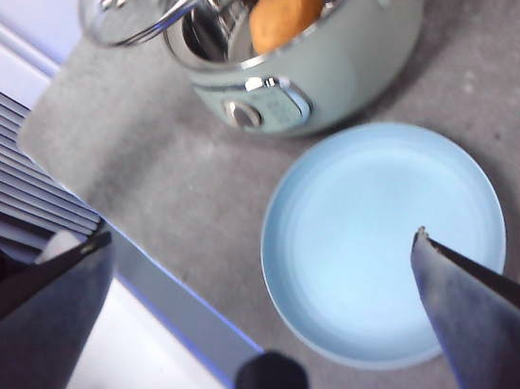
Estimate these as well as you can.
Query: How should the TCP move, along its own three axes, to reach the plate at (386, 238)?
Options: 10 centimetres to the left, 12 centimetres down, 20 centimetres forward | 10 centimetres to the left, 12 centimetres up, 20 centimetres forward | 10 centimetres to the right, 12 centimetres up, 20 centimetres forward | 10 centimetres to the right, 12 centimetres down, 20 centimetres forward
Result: 10 centimetres to the right, 12 centimetres down, 20 centimetres forward
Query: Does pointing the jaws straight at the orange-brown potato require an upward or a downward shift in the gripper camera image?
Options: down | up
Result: up
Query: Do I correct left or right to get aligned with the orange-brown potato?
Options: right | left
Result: right
